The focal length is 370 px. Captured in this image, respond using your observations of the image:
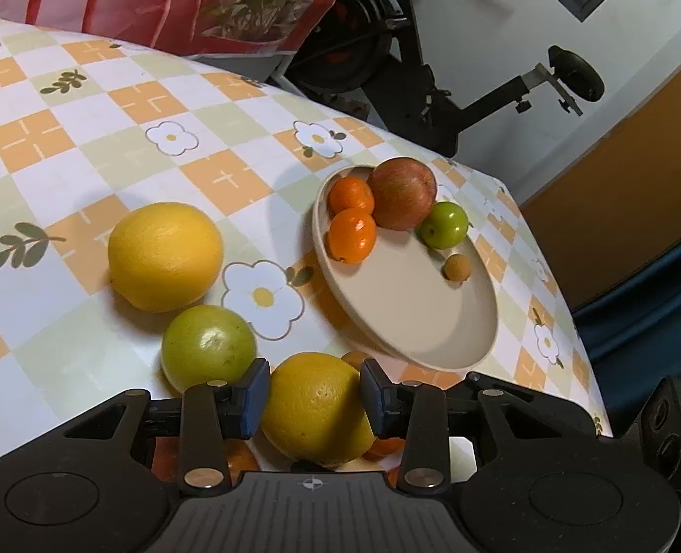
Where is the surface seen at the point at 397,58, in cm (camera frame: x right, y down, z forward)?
(20.4, -73.6, 110.6)

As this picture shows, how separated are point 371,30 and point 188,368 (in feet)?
4.073

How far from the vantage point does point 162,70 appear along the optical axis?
293 millimetres

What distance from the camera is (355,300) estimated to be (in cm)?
26.5

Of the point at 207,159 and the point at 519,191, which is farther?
the point at 519,191

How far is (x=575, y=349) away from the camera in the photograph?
45.3cm

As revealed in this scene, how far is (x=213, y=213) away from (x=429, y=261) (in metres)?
0.200

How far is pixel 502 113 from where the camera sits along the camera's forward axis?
123.7 cm

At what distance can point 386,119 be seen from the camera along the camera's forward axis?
124.0 cm

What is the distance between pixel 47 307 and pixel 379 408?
16.8cm

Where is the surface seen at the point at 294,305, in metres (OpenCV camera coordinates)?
(-0.030, 0.019, 0.239)

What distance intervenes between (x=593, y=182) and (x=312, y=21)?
964 mm

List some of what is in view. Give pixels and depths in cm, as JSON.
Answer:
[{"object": "table", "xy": [71, 152], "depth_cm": 19.7}, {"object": "plate", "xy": [466, 346], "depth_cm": 29.6}]

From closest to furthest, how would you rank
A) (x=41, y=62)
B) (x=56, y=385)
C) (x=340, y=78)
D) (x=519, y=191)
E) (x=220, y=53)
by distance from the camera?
(x=56, y=385) → (x=41, y=62) → (x=220, y=53) → (x=340, y=78) → (x=519, y=191)

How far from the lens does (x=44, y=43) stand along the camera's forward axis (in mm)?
224

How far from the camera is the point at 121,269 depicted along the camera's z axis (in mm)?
149

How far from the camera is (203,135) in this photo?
0.903 feet

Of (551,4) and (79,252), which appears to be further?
(551,4)
